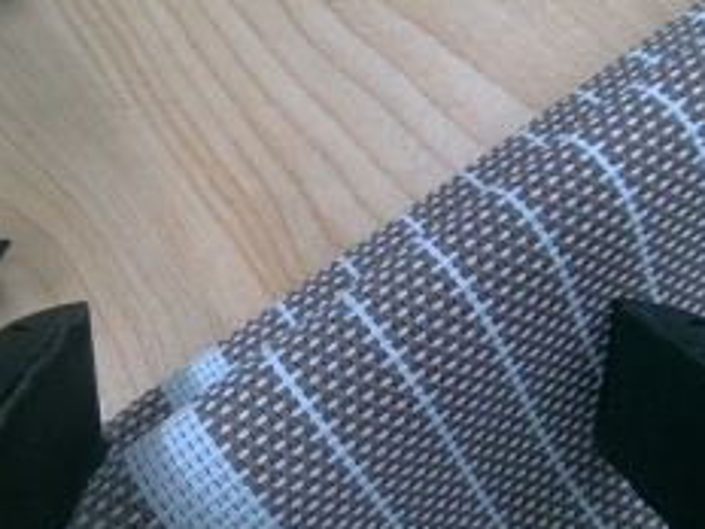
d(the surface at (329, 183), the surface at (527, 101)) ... 4.8 cm.
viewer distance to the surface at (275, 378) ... 8.2 cm.
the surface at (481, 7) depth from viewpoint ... 16.4 cm.
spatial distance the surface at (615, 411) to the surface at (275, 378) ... 4.7 cm.
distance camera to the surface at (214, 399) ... 8.1 cm.
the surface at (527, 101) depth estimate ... 15.3 cm.
